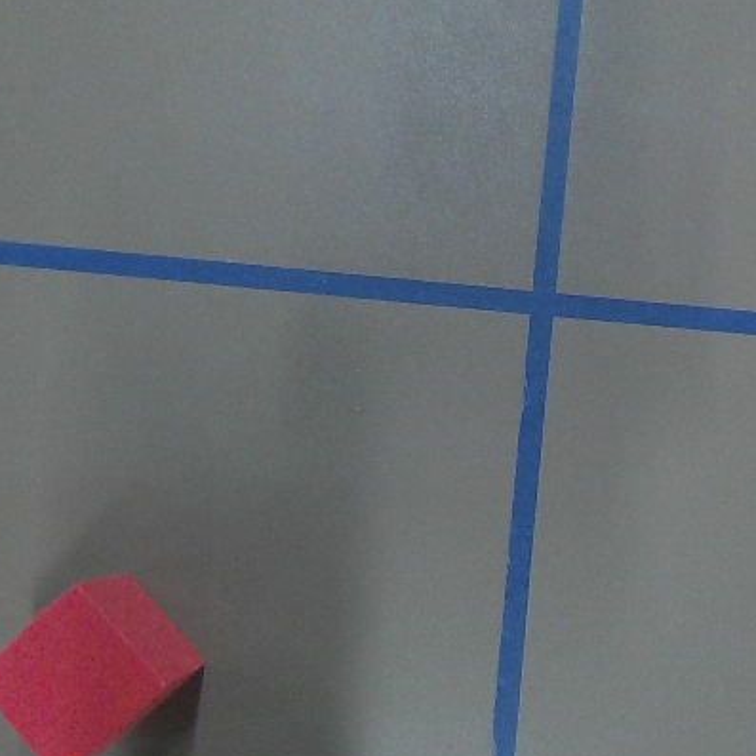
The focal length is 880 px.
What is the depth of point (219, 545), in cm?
36.8
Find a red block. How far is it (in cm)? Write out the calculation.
Location: (103, 656)
Endpoints: (18, 729), (158, 609)
Span in pixels = √((158 - 18)² + (729 - 609)²) = 184 px
True span ≈ 6.6 cm
Depth = focal length · true span / span in pixels = 880 · 6.6 / 184 = 31.6 cm
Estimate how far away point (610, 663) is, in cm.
36.9
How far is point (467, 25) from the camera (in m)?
0.383
